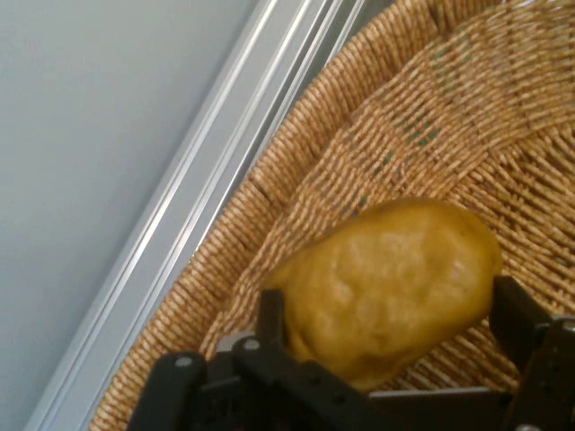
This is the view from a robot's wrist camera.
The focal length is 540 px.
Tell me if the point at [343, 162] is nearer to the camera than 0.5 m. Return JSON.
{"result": true}
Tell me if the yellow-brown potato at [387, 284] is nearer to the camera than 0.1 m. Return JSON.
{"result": false}
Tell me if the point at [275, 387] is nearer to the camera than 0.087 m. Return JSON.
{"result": false}
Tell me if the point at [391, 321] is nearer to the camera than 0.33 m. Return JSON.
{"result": true}
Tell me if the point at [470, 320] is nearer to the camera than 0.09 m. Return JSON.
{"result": false}
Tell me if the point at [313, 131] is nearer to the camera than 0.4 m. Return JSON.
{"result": true}
